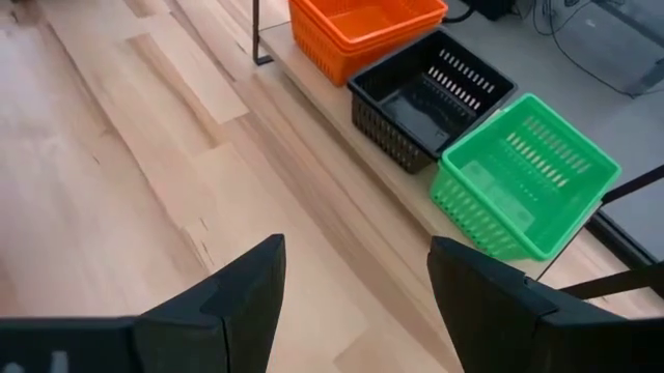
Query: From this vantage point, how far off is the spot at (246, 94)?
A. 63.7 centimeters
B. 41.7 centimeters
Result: B
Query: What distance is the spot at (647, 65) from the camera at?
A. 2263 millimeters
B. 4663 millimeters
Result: A
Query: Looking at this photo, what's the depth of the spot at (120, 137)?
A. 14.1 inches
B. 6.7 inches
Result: A
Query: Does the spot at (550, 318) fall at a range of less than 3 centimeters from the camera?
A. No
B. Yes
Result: A
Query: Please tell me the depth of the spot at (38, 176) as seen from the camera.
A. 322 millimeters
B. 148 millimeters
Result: A
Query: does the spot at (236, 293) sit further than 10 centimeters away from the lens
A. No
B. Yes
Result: A
